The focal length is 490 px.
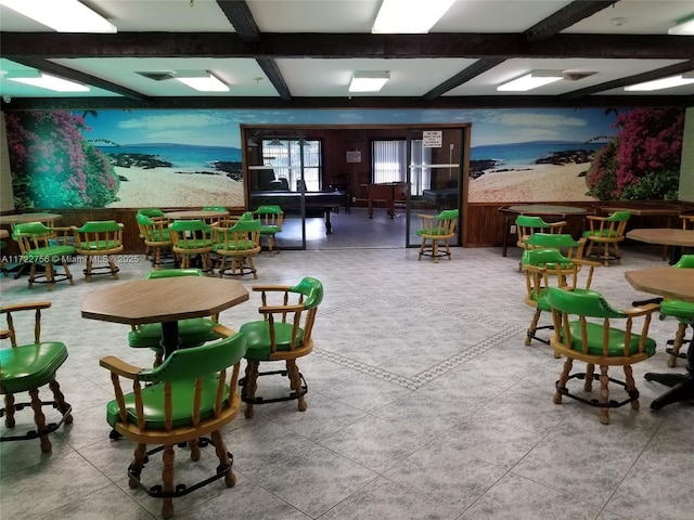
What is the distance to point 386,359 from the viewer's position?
385cm

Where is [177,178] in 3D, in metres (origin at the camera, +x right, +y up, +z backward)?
(-3.09, 1.49, -8.85)

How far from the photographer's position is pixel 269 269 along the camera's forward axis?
7.34 metres

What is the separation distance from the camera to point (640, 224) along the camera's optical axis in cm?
925

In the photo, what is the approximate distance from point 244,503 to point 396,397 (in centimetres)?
129

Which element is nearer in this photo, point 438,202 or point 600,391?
point 600,391

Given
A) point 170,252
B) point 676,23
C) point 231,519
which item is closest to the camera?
point 231,519

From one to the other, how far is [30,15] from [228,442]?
3252 mm

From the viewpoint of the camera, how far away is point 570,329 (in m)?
3.13

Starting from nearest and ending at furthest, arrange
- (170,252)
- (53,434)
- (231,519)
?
1. (231,519)
2. (53,434)
3. (170,252)

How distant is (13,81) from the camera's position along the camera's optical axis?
6367mm

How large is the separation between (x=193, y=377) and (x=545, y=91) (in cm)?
782

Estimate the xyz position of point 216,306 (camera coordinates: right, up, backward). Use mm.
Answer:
(-701, -247, -2611)

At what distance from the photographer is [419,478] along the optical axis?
2.37m

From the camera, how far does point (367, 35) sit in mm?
4383

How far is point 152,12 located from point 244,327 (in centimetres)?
260

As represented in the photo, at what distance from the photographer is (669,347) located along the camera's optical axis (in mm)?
4020

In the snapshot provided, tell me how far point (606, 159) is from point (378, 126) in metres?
4.31

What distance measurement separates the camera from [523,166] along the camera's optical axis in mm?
9016

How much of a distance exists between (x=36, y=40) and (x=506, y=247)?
7.49m

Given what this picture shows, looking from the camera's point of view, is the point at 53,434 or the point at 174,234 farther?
the point at 174,234

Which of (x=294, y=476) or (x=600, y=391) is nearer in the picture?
(x=294, y=476)

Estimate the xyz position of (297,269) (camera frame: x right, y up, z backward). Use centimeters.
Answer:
(-74, -14, -731)
